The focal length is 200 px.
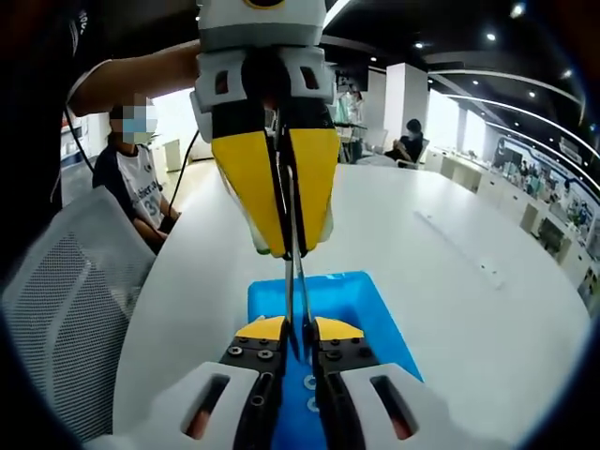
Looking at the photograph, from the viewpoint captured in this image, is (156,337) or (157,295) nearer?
(156,337)

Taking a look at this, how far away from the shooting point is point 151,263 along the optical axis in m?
0.259

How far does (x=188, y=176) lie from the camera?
3035 millimetres

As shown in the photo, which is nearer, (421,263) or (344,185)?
(421,263)

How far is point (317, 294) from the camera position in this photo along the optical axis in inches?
7.76

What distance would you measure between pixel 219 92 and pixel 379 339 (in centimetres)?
21.9

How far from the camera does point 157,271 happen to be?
0.798 ft

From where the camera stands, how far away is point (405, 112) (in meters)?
3.107

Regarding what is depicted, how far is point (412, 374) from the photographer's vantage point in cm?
10.3

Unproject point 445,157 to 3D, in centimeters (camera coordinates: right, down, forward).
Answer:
(211.5, -106.1, 222.2)

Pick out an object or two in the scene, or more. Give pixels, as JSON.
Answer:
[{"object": "tweezers", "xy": [292, 273]}]

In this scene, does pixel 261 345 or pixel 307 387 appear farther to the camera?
pixel 307 387

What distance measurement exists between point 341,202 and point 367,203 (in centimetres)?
6.4

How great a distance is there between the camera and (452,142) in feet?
10.645

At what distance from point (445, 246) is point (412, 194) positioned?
286 mm

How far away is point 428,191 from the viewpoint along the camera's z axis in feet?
2.002

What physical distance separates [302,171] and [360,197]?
0.467 m

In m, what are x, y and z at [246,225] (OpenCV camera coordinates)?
(-0.107, -0.007, 0.369)
